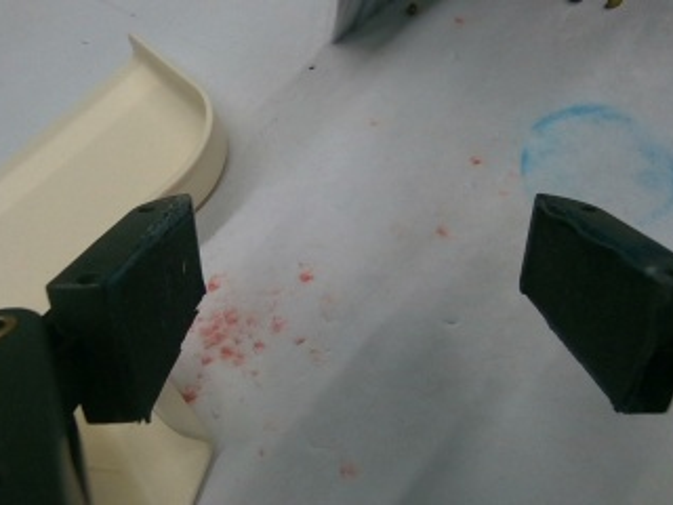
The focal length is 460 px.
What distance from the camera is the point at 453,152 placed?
15.8 cm

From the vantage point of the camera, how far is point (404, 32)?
7.52 inches

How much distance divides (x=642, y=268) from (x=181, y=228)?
0.279ft

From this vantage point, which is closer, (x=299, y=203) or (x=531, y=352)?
(x=531, y=352)

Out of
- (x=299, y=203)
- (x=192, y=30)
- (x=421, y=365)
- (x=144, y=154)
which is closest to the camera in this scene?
(x=421, y=365)

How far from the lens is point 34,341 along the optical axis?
0.220 ft

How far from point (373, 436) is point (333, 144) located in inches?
4.08

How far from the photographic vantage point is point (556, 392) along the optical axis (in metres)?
0.117

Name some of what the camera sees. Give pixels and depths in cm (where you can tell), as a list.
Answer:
- faint blue ring (602, 158)
- cream dustpan (28, 190): 19.7 cm

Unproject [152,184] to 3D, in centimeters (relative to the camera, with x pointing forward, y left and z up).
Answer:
(18.2, 7.3, 2.7)

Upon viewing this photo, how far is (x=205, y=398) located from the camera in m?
0.138

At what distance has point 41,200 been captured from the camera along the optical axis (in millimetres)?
192

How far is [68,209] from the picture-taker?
7.34 inches

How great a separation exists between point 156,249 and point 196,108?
12.0 cm

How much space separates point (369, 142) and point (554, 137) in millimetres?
63

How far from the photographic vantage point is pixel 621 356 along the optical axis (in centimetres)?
7.6

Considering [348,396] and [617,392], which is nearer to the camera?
[617,392]

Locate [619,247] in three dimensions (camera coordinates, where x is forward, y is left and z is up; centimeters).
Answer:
(7.7, -4.8, 0.1)
